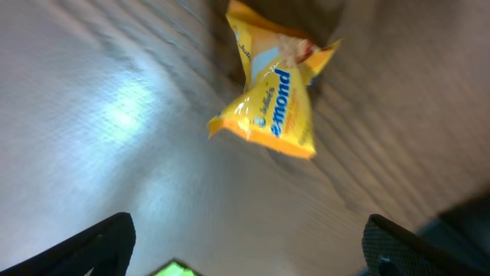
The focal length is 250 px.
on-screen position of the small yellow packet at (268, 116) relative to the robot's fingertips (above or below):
above
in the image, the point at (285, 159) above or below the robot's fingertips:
above
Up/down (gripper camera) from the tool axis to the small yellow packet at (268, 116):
up
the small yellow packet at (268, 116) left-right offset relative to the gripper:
right: 12 mm
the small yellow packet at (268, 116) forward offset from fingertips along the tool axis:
50 mm
